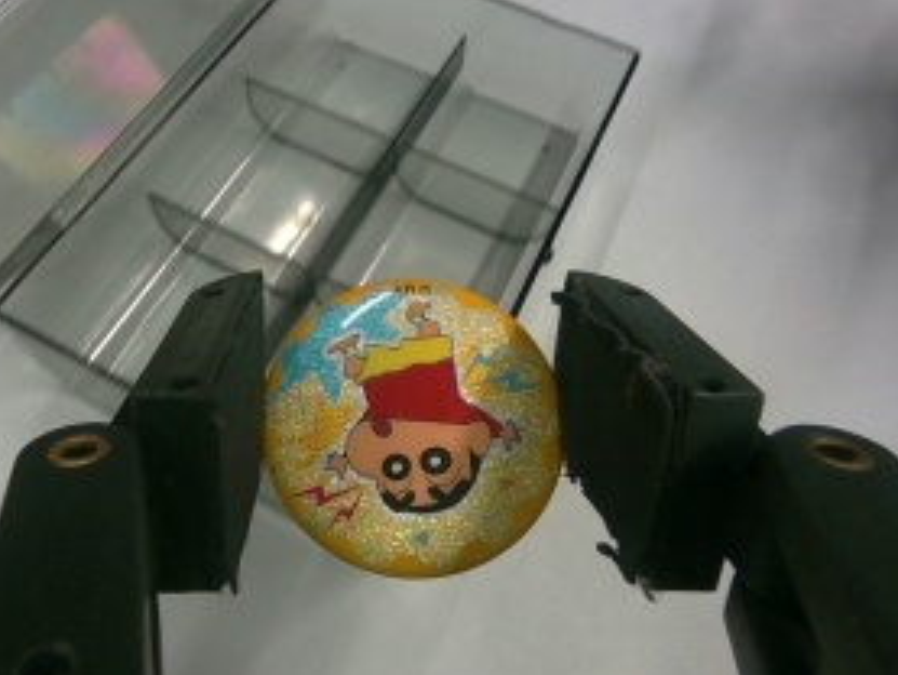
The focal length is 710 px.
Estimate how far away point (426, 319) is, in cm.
9.4
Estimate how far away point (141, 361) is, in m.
0.223
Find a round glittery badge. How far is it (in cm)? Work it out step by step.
Location: (410, 391)
Edges: (413, 280), (413, 576)
Apparent size = 576 - 280 = 296 px
Real size ≈ 3.8 cm
Depth = focal length · real size / apparent size = 710 · 3.8 / 296 = 9.1 cm
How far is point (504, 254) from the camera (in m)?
0.247
